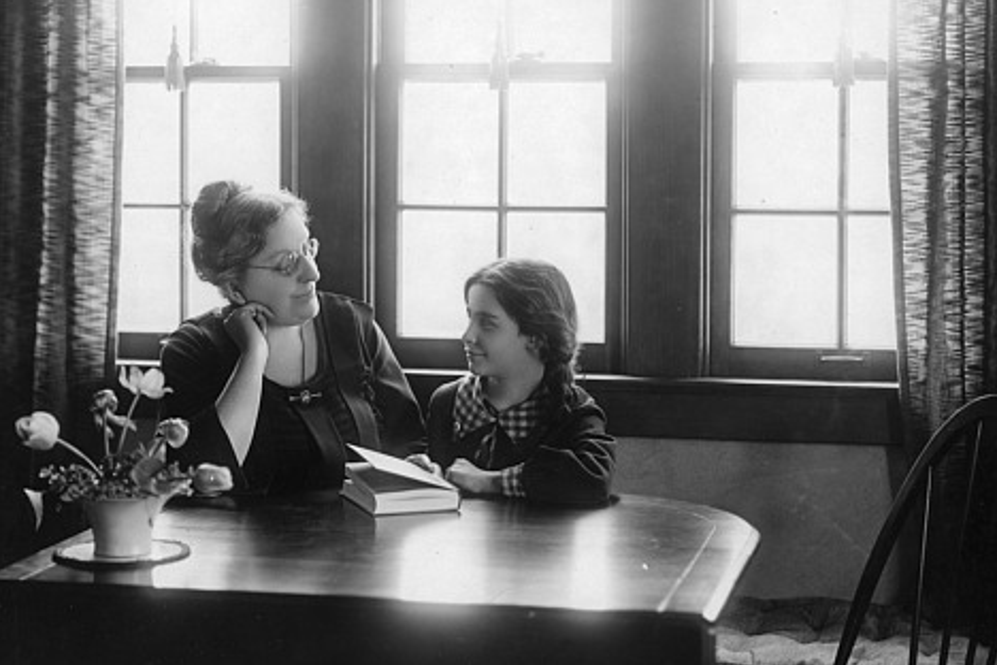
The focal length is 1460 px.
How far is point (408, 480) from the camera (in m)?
2.676
